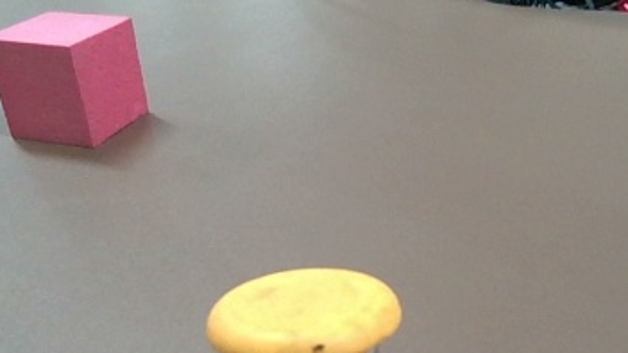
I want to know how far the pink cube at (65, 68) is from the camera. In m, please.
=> 0.37 m.
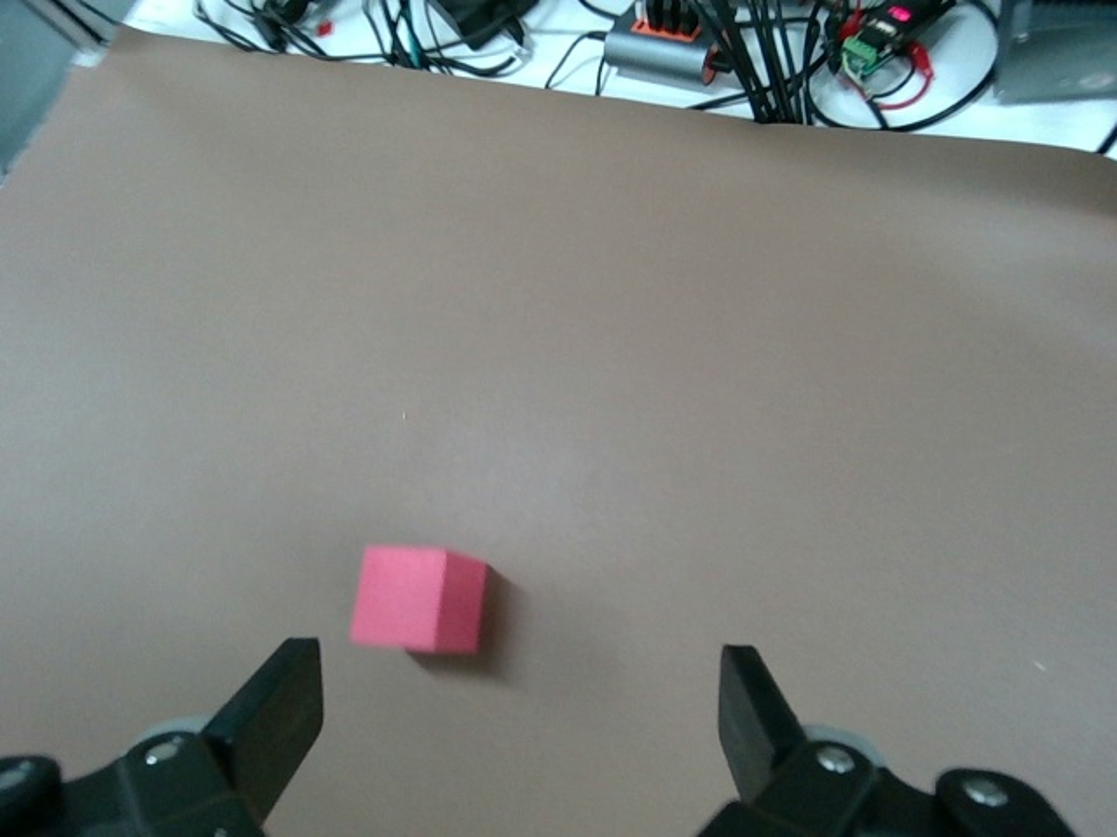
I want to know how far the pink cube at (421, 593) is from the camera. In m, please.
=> 0.41 m.
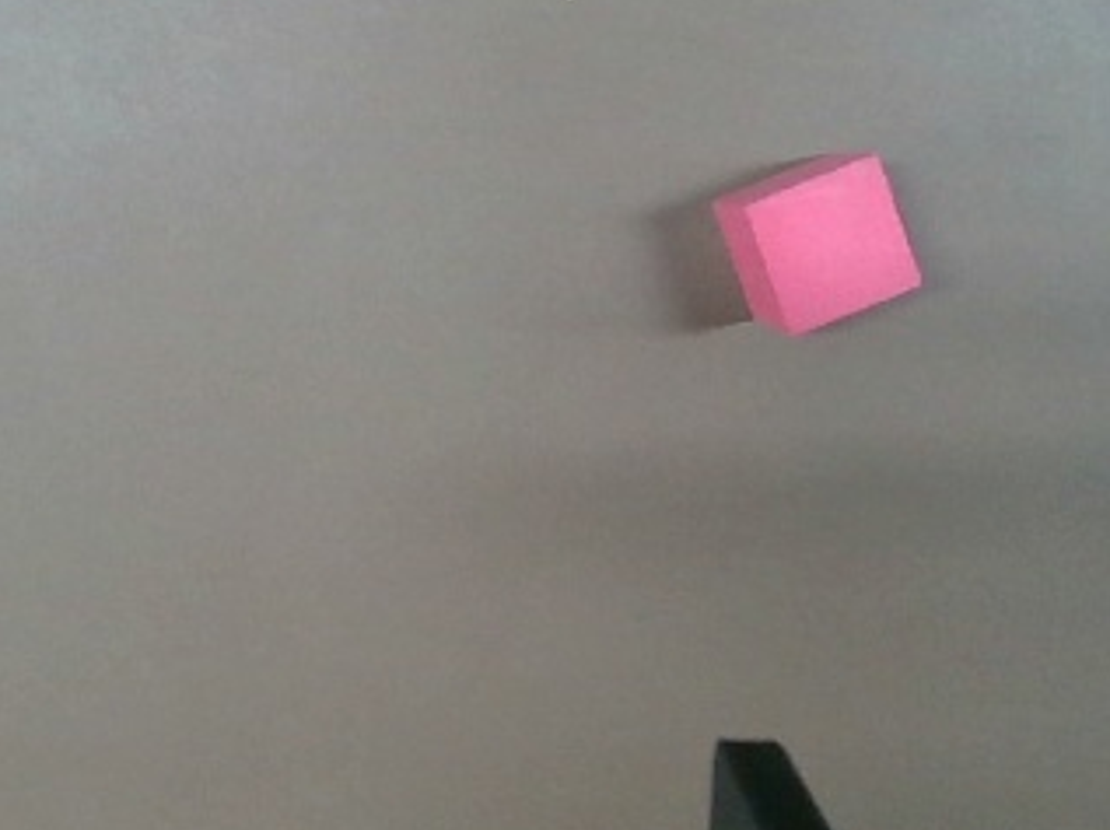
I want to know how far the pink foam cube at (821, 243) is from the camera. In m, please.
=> 0.57 m.
